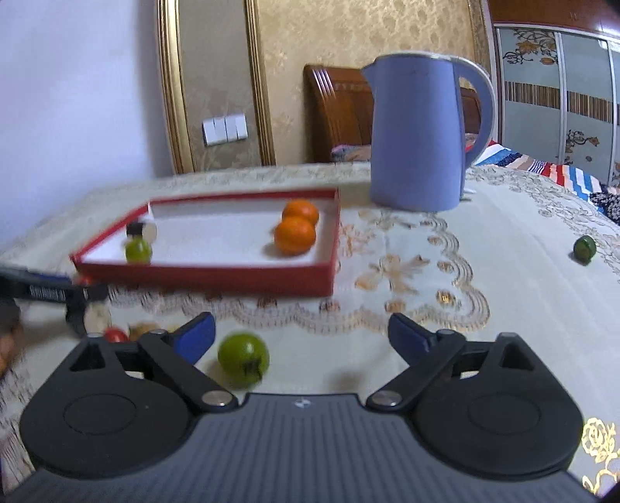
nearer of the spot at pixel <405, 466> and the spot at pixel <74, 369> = the spot at pixel <405, 466>
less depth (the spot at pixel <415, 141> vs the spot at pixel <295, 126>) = the spot at pixel <415, 141>
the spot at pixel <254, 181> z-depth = 24.1 inches
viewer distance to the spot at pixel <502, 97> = 99.0 inches
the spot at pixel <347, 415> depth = 2.0 inches
